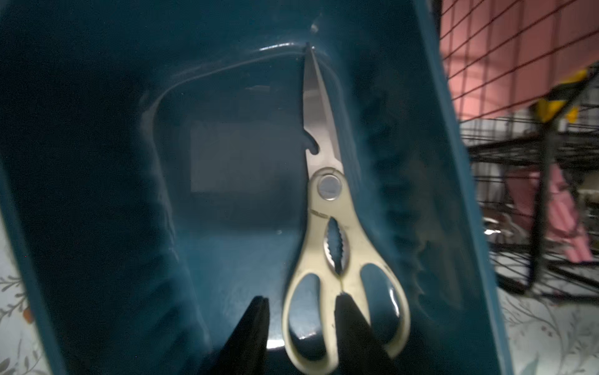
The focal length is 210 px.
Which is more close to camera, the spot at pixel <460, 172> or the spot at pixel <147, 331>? the spot at pixel <460, 172>
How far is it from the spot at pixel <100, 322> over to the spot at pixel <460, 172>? ~6.4 inches
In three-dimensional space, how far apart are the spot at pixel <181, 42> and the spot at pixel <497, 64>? ~6.1 inches
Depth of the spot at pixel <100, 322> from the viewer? ~3.7 inches
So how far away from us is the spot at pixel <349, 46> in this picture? ~4.3 inches
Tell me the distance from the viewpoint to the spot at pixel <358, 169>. ~5.4 inches
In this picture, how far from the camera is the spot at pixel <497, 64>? ~3.9 inches
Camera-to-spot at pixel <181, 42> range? ~4.2 inches
